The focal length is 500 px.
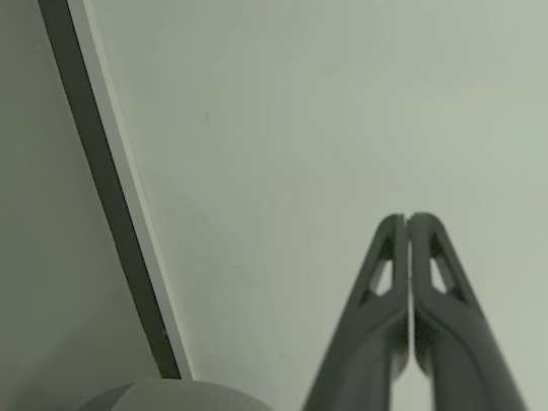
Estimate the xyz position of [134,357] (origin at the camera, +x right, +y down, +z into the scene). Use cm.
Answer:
(-24.3, 27.6, 98.6)

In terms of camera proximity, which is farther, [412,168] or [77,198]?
[77,198]

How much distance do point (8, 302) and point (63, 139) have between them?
0.232 m

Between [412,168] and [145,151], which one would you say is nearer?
[412,168]

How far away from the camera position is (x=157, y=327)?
99.2 centimetres

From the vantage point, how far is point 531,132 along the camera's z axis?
62.5 centimetres

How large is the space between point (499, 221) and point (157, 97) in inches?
21.01

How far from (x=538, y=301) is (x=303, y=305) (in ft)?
1.332

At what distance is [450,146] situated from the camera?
668 mm

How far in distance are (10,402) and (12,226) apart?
0.734ft

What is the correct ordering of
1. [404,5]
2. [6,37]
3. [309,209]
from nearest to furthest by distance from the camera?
[404,5], [6,37], [309,209]

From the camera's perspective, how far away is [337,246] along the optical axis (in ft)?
2.643

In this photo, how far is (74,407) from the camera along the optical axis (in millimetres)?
833

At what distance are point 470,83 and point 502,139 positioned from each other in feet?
0.314

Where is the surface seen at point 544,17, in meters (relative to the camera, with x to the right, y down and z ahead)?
(0.331, -0.235, 0.548)

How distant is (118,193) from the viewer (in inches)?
33.38

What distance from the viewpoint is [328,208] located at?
77.3 centimetres

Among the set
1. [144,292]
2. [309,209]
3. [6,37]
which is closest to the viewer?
[6,37]

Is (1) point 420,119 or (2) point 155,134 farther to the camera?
(2) point 155,134

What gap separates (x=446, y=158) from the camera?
2.230 ft

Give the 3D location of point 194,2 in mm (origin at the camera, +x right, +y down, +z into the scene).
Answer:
(-98, -260, 665)

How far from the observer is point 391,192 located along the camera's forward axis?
731 millimetres

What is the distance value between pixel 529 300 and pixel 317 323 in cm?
37.4
